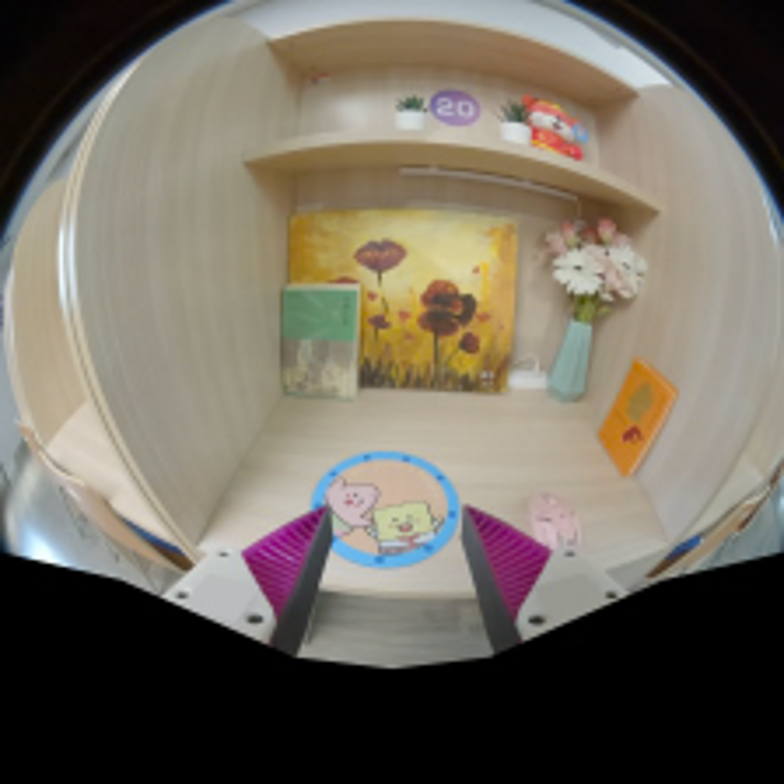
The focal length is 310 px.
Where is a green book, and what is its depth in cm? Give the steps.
Location: (320, 320)
Edge pixels: (320, 285), (320, 397)
Size in pixels = 397 - 285 = 112 px
Physical size ~ 24.0 cm
Depth = focal length * physical size / size in pixels = 310 * 24.0 / 112 = 66.4 cm
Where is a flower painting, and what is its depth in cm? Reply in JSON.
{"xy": [435, 285], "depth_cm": 60.4}
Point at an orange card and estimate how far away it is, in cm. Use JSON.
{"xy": [645, 397], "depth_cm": 40.0}
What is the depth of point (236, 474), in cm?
45.9
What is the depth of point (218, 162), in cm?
28.4
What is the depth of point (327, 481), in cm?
46.1
